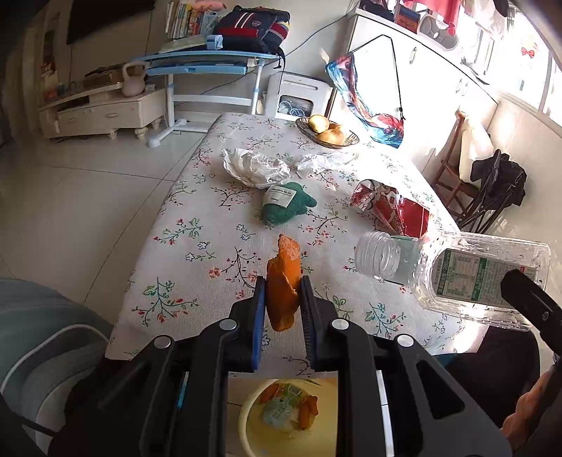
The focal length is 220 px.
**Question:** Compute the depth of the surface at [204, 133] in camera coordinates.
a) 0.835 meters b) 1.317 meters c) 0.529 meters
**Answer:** b

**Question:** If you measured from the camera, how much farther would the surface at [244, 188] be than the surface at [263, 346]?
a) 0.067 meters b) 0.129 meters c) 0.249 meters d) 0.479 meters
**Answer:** b

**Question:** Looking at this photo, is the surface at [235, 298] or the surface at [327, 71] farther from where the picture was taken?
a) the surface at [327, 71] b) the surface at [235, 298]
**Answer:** a

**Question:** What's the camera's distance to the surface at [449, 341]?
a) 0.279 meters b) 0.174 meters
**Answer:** b

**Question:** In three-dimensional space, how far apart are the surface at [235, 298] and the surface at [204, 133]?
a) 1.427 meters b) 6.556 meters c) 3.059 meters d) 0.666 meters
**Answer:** a

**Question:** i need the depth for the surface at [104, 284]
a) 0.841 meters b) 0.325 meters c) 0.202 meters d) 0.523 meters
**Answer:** d

